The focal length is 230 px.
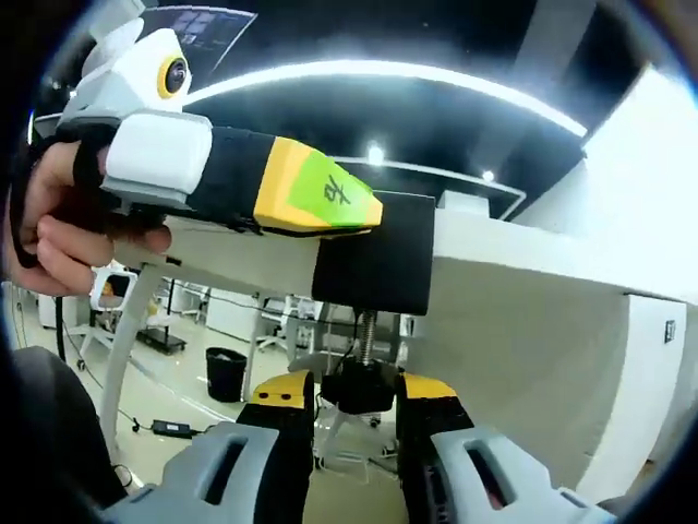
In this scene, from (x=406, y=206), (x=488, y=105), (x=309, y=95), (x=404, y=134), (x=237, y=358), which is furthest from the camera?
(x=404, y=134)

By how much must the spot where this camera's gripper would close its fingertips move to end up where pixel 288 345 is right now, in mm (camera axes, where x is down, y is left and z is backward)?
(334, 342, -861)

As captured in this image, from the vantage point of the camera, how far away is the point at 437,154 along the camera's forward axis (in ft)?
9.316

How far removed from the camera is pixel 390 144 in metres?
2.847

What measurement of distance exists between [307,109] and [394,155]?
1386 millimetres

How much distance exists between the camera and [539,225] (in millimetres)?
2651

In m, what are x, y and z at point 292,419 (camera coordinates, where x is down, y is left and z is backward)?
(0.055, 0.023, -0.064)

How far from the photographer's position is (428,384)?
85 mm

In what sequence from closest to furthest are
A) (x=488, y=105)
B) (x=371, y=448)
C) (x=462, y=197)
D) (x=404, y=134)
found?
(x=371, y=448)
(x=488, y=105)
(x=404, y=134)
(x=462, y=197)

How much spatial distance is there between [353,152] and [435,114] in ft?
4.390

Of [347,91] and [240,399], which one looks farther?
[347,91]

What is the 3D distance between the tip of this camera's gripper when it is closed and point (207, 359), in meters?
1.340

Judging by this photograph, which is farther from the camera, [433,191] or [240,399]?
[433,191]

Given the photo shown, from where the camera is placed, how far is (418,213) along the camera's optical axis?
9.8 centimetres

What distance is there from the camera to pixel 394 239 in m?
0.096

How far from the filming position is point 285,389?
0.268 feet

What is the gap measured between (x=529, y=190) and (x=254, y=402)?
4.264 m

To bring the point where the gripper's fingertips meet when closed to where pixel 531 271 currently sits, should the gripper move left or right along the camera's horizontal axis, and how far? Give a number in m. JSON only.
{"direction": "right", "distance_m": 0.075}

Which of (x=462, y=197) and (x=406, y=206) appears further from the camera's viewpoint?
(x=462, y=197)

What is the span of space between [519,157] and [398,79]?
1.979 m

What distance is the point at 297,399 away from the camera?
7.6 cm

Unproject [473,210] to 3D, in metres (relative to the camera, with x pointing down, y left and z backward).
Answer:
(-0.800, -1.767, -3.187)

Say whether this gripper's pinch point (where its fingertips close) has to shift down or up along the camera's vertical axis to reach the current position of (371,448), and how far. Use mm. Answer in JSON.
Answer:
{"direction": "down", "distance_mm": 847}

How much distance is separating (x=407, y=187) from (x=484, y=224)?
381.8 cm

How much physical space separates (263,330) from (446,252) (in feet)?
10.644

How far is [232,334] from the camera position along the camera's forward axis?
2.580m

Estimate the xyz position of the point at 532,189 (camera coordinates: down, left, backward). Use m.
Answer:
(-1.196, -2.856, -2.863)
